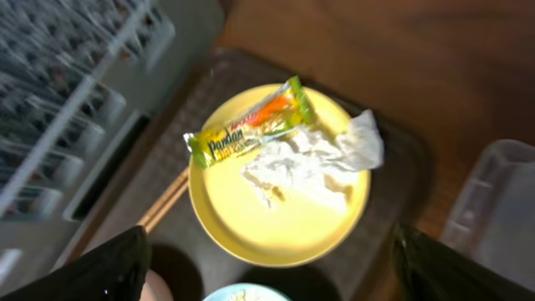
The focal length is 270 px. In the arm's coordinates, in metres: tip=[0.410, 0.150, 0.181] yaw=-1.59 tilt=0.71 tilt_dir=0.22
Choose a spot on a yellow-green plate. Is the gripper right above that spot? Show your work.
Yellow-green plate: pixel (287, 226)
Where the gripper would land: (303, 231)
Error right in the image ≈ -0.015 m
Error up in the image ≈ 0.005 m
Image right, in the arm's axes = (cos(yaw), sin(yaw)) = (cos(-1.59), sin(-1.59)) = (-0.019, -1.000)
Image up, in the arm's axes = (-sin(yaw), cos(yaw)) = (1.000, -0.019)
Move = error right * image right + error up * image up = -0.015 * (-0.019, -1.000) + 0.005 * (1.000, -0.019) = (0.005, 0.015) m
Target = tip + move = (0.410, 0.150) + (0.005, 0.015) = (0.415, 0.165) m
Distance to move = sqrt(0.005^2 + 0.015^2) = 0.016 m
Lined up (within 0.02 m)? 0.016 < 0.02, so yes
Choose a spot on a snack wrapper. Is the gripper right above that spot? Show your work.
Snack wrapper: pixel (249, 125)
Where the gripper would land: (303, 231)
Error right in the image ≈ -0.053 m
Error up in the image ≈ 0.108 m
Image right, in the arm's axes = (cos(yaw), sin(yaw)) = (cos(-1.59), sin(-1.59)) = (-0.019, -1.000)
Image up, in the arm's axes = (-sin(yaw), cos(yaw)) = (1.000, -0.019)
Move = error right * image right + error up * image up = -0.053 * (-0.019, -1.000) + 0.108 * (1.000, -0.019) = (0.109, 0.051) m
Target = tip + move = (0.410, 0.150) + (0.109, 0.051) = (0.519, 0.201) m
Distance to move = sqrt(0.109^2 + 0.051^2) = 0.120 m
Lined up (within 0.02 m)? 0.120 >= 0.02, so no
